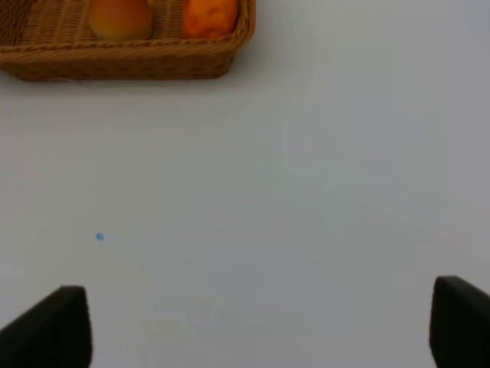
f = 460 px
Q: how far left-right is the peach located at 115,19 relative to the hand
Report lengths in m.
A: Left 0.133 meters.
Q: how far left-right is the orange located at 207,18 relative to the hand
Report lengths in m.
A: Left 0.038 meters.
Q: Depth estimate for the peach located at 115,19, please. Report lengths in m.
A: 0.469 meters.
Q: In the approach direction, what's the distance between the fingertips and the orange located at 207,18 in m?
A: 0.373 meters.
